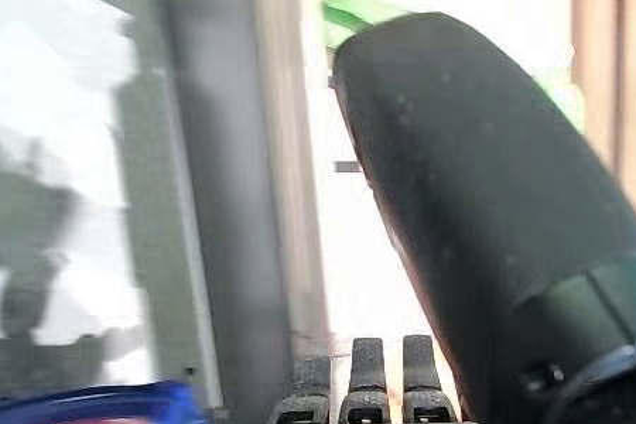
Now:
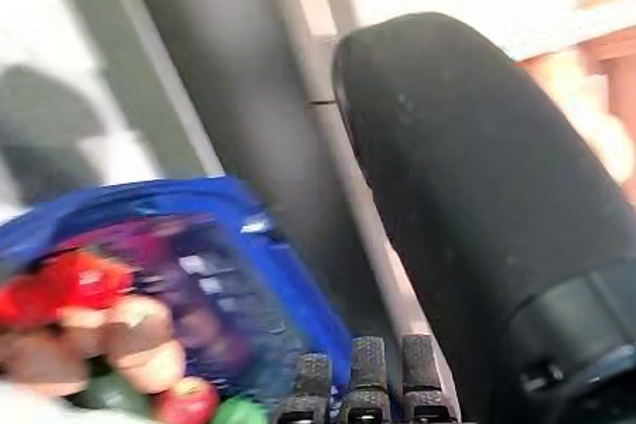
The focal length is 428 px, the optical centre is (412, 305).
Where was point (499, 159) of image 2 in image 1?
on the gripper
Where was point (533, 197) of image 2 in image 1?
on the gripper
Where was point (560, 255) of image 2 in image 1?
on the gripper
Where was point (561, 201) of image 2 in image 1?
on the gripper
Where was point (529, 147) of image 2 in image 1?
on the gripper
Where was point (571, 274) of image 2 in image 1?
on the gripper
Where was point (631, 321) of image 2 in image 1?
on the gripper
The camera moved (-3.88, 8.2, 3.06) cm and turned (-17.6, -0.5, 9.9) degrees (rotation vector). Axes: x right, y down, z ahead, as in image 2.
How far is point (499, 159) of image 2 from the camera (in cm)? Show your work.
Same point in image 1: it moves with the camera, so can't triangulate
Estimated depth ≈ 6.4 cm
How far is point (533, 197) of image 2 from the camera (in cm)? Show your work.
Same point in image 1: it moves with the camera, so can't triangulate
Estimated depth ≈ 6.1 cm
